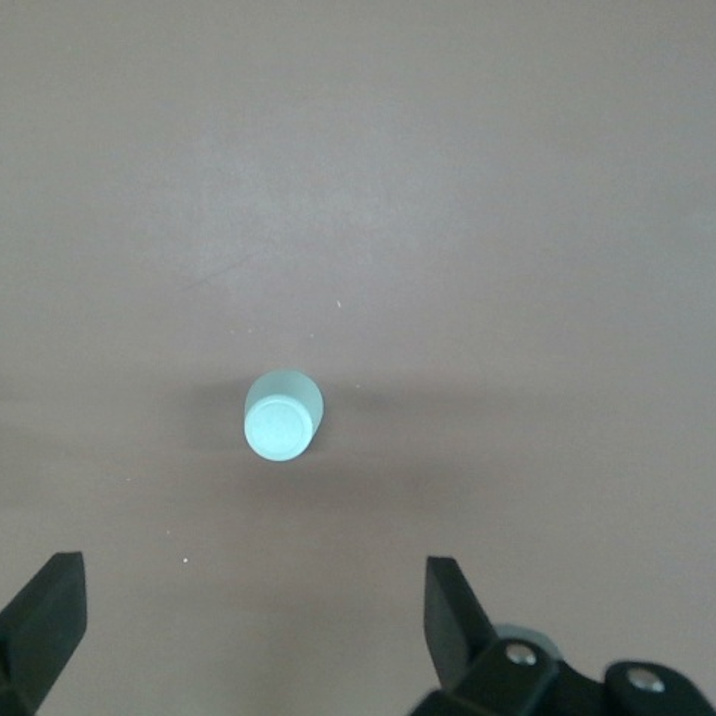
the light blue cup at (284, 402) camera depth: 47 centimetres
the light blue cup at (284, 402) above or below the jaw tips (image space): above
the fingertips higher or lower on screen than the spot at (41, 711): higher
